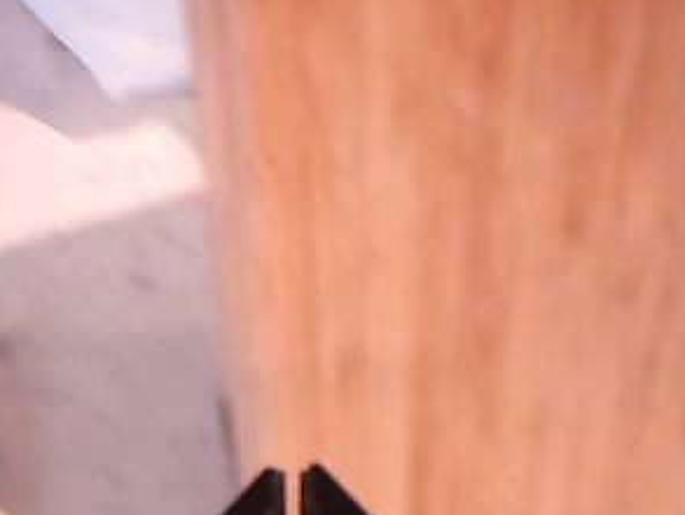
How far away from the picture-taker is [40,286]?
40.5cm

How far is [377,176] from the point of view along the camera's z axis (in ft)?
0.696

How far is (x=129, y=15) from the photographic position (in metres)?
0.390

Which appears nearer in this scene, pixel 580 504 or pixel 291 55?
pixel 291 55

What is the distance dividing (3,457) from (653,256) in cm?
22.7

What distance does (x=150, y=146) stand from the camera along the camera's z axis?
45.1 centimetres

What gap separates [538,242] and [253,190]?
0.269 feet

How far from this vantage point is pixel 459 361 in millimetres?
263

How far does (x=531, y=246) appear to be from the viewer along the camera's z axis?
0.251 m

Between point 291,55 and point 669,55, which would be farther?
point 669,55

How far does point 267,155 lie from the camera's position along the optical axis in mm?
195

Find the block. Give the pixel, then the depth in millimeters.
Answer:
(499, 141), 224 millimeters

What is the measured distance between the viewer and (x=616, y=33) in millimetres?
223

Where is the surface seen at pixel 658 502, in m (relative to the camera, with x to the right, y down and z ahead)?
(0.106, 0.083, 0.364)

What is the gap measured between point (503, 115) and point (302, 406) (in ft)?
0.259

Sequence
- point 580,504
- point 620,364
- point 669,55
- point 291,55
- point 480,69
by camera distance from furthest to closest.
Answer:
point 580,504 > point 620,364 > point 669,55 > point 480,69 > point 291,55

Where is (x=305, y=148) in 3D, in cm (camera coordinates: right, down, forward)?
(-0.7, -2.0, 19.8)

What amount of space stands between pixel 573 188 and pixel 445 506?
104 millimetres
